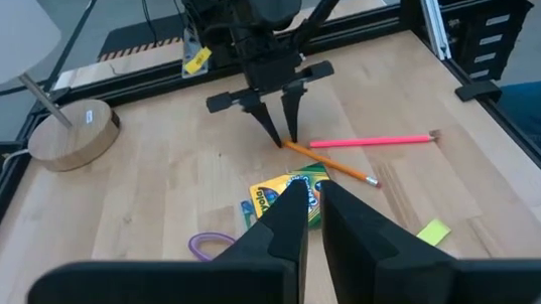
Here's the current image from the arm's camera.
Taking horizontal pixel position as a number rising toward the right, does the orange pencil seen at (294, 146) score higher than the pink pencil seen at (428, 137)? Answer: no
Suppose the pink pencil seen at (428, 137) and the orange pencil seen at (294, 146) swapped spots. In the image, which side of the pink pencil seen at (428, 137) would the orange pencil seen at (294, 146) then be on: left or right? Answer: right
